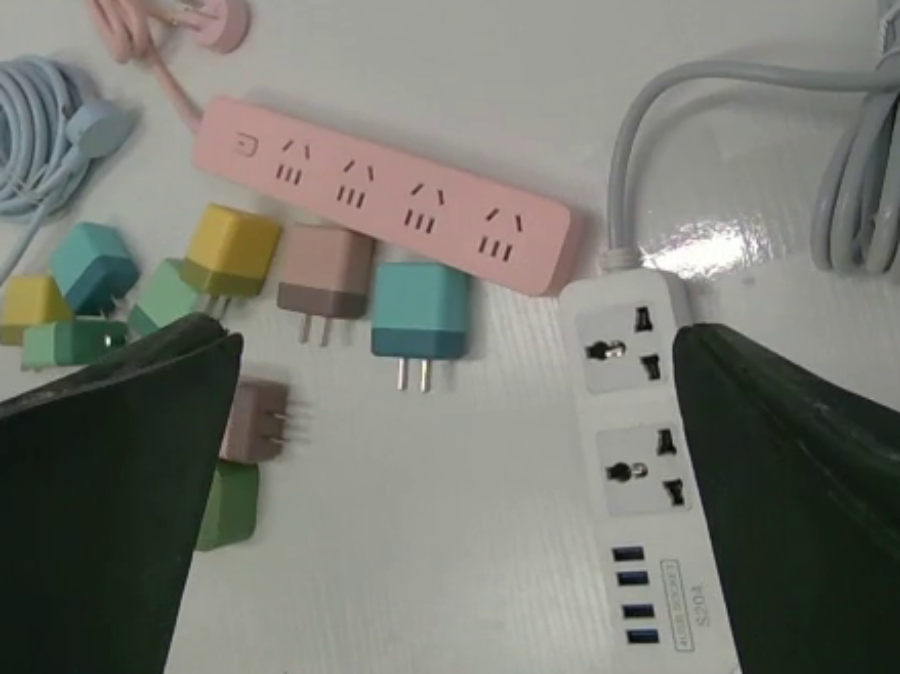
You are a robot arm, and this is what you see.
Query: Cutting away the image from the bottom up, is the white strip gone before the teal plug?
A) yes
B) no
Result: A) yes
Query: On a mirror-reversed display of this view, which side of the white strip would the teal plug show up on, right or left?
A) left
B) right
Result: B) right
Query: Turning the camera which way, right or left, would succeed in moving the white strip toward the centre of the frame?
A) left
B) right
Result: B) right
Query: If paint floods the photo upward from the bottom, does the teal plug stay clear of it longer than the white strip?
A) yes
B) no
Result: A) yes
